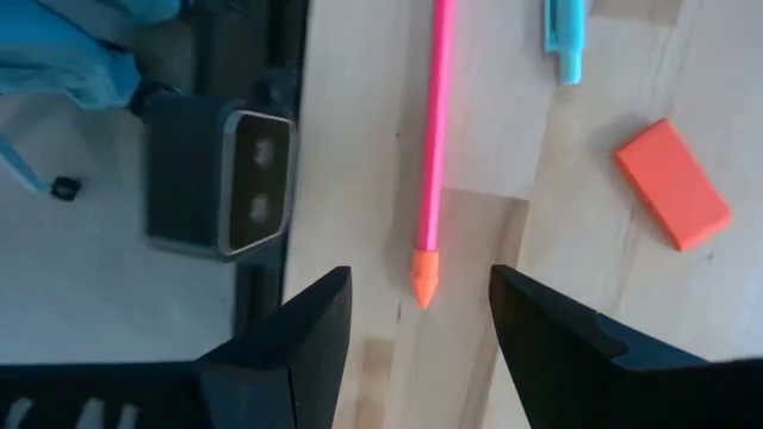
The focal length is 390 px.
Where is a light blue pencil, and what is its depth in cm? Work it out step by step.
Position in the image: (563, 36)
Edges: (543, 42), (583, 42)
Size in the image = 583 - 543 = 40 px
True size ≈ 1.4 cm
Depth = focal length * true size / size in the image = 390 * 1.4 / 40 = 13.7 cm
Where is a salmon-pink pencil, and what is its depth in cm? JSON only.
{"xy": [433, 130], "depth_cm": 14.7}
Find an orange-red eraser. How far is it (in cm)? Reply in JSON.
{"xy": [671, 181], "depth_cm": 14.3}
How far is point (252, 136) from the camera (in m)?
0.115
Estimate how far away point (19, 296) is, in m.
0.179
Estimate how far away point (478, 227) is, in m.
0.156
